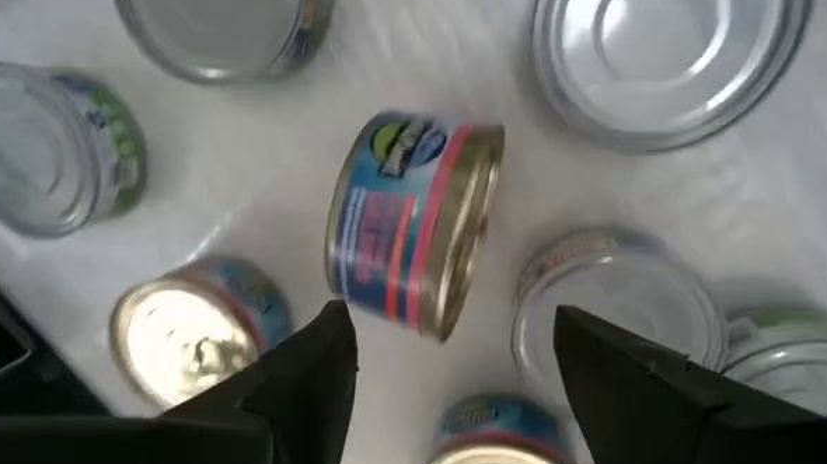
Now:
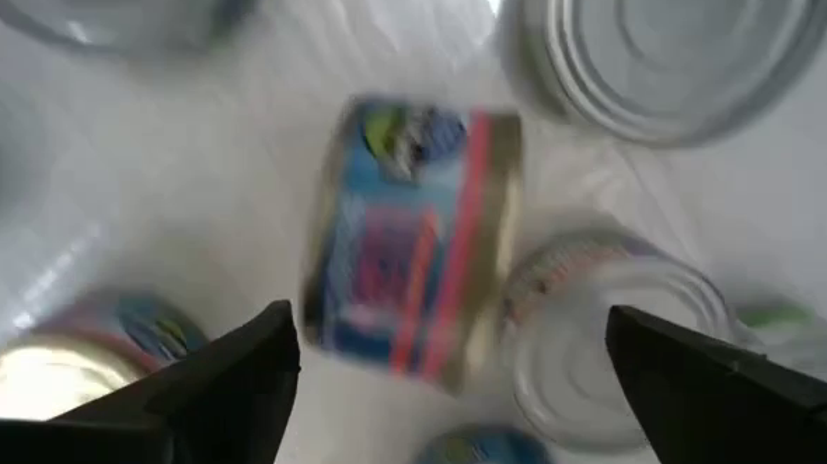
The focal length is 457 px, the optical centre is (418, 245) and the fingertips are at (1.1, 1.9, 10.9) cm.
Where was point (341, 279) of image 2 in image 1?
[349, 246]
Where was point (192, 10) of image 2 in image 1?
[269, 53]
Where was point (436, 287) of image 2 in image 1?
[411, 255]
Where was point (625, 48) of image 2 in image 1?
[604, 68]
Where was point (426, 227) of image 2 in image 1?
[406, 210]
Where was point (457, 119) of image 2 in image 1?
[444, 129]
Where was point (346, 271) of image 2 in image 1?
[353, 240]
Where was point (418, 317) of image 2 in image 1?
[399, 276]
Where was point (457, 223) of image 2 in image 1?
[428, 207]
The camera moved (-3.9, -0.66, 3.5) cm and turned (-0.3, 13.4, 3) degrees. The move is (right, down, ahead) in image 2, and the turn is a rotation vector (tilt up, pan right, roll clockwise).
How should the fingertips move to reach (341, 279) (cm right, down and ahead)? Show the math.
Same point in image 1: (349, 246)
Lens distortion: small
With the camera's turn undone = (349, 246) rotated by (0.3, -13.4, -3) degrees = (234, 250)
Shift in x = 234 − 341 = -107 px
Pixels from centre = 234 − 418 = -184 px
Depth = (focal length × move right − pixels from centre × move ahead) / shift = (457 × (-3.9) − (-184) × 3.5) / (-107) = (-1782.3 − (-644)) / (-107) = -1138.3 / (-107) = 10.6 cm
Right of the camera = (x − centre x) × depth / focal length = (341 − 418) × 10.6 / 457 = -1.8 cm
Down from the camera = (y − centre y) × depth / focal length = (279 − 245) × 10.6 / 457 = 0.8 cm
Offset = (right, down, depth) − fingertips = (-1.8, 0.8, 10.6) − (1.1, 1.9, 10.9) = (-2.9, -1.1, -0.3) cm
Is that point where the fingertips would close? maybe
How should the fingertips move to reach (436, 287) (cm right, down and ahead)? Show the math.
Same point in image 1: (411, 255)
Lens distortion: small
With the camera's turn undone = (411, 255) rotated by (0.3, -13.4, -3) degrees = (302, 256)
Shift in x = 302 − 436 = -134 px
Pixels from centre = 302 − 418 = -116 px
Depth = (focal length × move right − pixels from centre × move ahead) / shift = (457 × (-3.9) − (-116) × 3.5) / (-134) = (-1782.3 − (-406)) / (-134) = -1376.3 / (-134) = 10.3 cm
Right of the camera = (x − centre x) × depth / focal length = (436 − 418) × 10.3 / 457 = 0.4 cm
Down from the camera = (y − centre y) × depth / focal length = (287 − 245) × 10.3 / 457 = 0.9 cm
Offset = (right, down, depth) − fingertips = (0.4, 0.9, 10.3) − (1.1, 1.9, 10.9) = (-0.7, -1.0, -0.6) cm
Is that point where the fingertips would close? maybe
